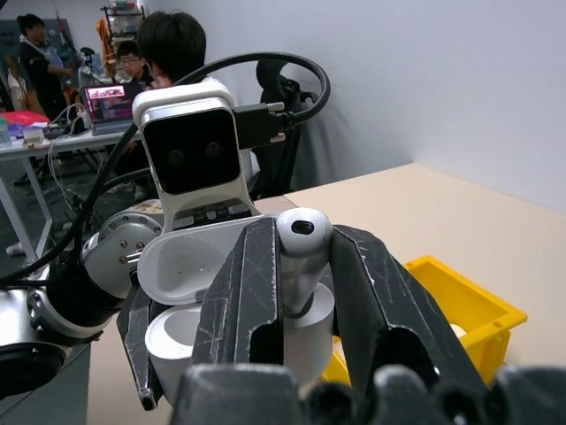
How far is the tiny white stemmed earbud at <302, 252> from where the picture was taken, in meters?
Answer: 0.090 metres
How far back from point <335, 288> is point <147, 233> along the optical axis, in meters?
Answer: 0.144 metres
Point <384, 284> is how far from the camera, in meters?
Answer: 0.067 metres
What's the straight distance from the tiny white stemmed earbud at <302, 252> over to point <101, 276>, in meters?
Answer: 0.203 metres
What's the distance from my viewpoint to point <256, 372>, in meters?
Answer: 0.048 metres
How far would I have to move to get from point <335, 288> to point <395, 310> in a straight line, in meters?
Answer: 0.030 metres
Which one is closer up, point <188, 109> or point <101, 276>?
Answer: point <188, 109>
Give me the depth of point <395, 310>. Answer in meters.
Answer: 0.062 metres
